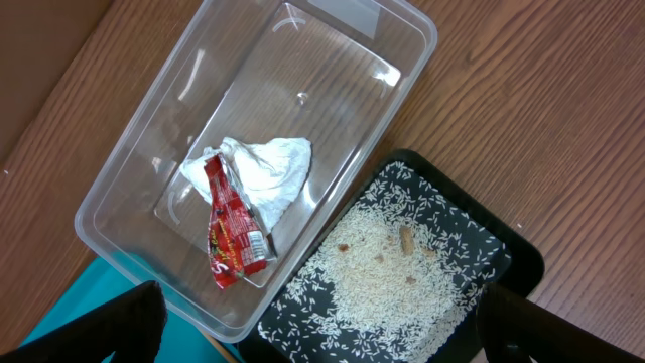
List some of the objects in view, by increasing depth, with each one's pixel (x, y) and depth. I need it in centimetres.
1. black tray: [522, 269]; 32.6 cm
2. white crumpled tissue: [271, 174]; 34.1 cm
3. red candy wrapper: [238, 248]; 34.2 cm
4. brown cardboard box: [39, 39]; 34.7 cm
5. clear plastic container: [334, 74]; 36.4 cm
6. turquoise plastic tray: [100, 282]; 38.6 cm

